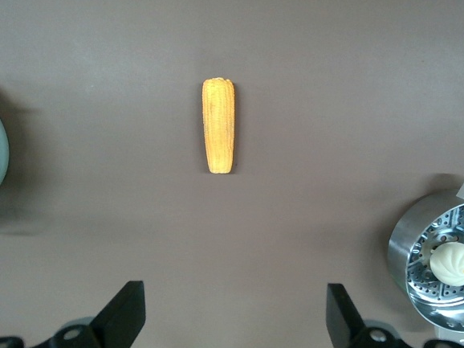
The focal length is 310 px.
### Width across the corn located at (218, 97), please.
4.8 cm

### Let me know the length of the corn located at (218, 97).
15.2 cm

